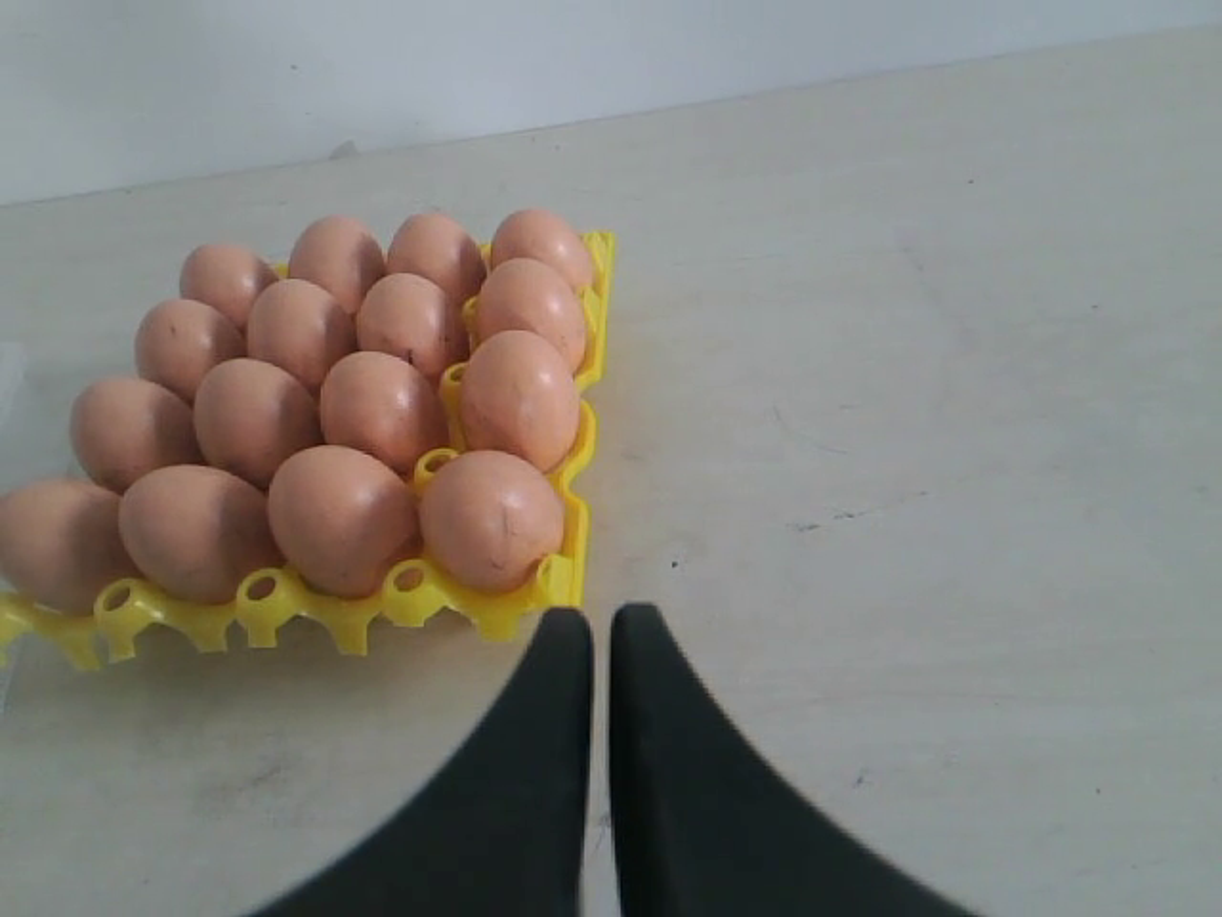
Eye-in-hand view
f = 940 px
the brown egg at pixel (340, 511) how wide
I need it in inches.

1.6 in.

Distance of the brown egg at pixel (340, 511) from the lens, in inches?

11.5 in.

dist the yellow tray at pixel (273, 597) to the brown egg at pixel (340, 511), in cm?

3.3 cm.

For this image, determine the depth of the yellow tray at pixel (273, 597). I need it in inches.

11.5 in.

